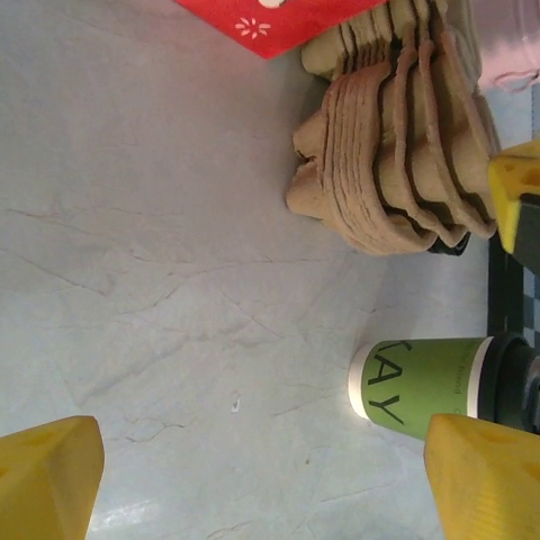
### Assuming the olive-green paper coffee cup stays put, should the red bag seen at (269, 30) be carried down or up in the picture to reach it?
Down

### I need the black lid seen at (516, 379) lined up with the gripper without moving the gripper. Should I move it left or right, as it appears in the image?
Left

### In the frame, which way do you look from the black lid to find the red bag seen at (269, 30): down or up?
Up

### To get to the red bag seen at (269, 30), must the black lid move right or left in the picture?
Left

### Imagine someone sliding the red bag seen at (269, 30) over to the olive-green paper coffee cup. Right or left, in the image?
Right

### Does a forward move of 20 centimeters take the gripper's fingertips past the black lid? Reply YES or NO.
YES

